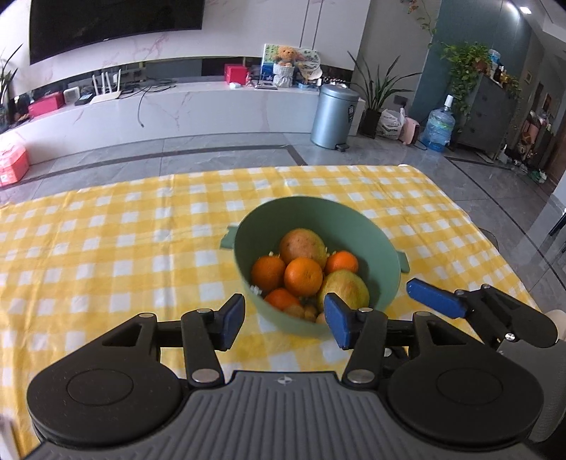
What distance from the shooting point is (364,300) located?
278mm

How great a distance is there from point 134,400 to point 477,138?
3381 mm

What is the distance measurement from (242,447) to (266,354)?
0.824ft

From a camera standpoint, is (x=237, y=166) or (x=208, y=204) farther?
(x=237, y=166)

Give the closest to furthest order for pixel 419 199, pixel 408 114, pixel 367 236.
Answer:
pixel 367 236 → pixel 419 199 → pixel 408 114

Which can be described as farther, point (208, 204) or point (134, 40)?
point (134, 40)

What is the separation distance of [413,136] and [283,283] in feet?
7.116

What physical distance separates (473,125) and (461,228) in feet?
8.367

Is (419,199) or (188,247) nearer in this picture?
(188,247)

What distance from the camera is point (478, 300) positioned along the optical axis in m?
0.150

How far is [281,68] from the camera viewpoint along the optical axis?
149.6 centimetres

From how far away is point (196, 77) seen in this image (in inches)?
59.02

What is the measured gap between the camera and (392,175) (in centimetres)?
63.1

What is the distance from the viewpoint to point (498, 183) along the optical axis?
6.726 feet

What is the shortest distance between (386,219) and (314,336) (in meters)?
0.316

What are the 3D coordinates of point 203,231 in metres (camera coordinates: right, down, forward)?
(-0.123, -0.007, 0.391)

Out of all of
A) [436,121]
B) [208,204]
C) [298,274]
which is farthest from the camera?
[436,121]

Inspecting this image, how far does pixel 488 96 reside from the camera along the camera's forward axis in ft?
6.082

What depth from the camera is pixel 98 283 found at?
290 mm

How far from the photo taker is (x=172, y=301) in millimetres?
298

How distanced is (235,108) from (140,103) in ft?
1.945

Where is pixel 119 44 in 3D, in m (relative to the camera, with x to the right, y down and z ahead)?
(-1.031, -1.203, 1.071)

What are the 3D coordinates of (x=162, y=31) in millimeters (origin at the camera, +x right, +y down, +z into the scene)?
(-721, -1215, 1084)
